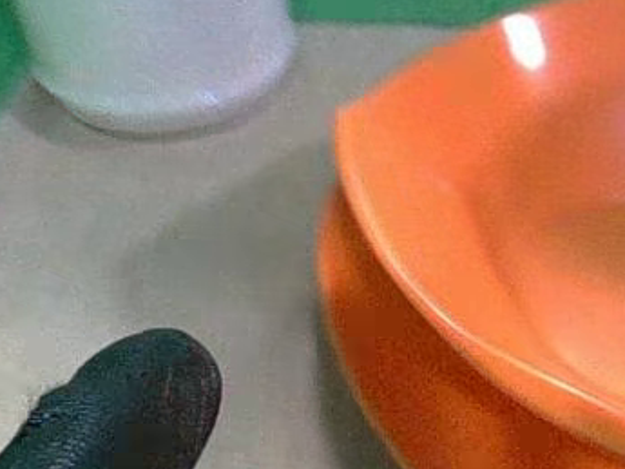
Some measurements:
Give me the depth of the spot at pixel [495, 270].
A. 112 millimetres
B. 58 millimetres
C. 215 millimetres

C. 215 millimetres

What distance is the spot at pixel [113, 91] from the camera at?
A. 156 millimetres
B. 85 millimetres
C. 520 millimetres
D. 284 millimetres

D. 284 millimetres

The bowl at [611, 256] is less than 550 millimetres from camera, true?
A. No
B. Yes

B. Yes

